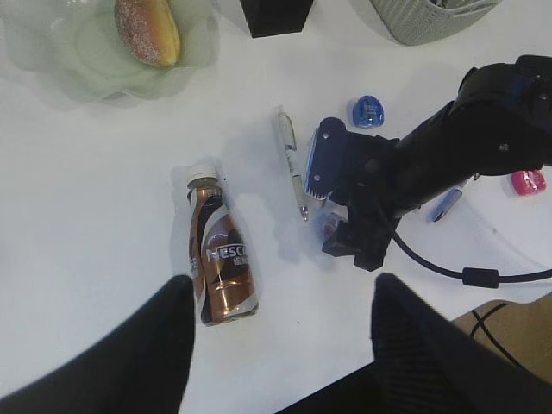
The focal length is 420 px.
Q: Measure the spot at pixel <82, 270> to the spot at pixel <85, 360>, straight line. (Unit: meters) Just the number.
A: 0.393
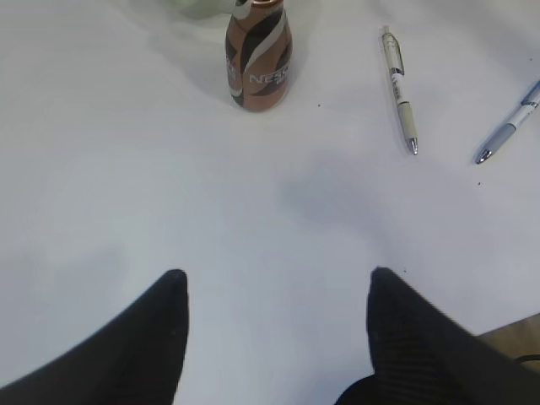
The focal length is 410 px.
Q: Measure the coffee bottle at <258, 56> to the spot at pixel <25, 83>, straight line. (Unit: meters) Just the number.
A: 0.243
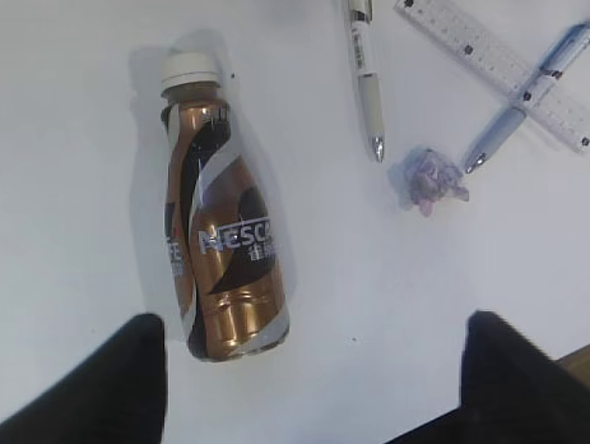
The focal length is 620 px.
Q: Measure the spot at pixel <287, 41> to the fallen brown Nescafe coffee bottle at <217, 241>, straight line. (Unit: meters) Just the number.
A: 0.140
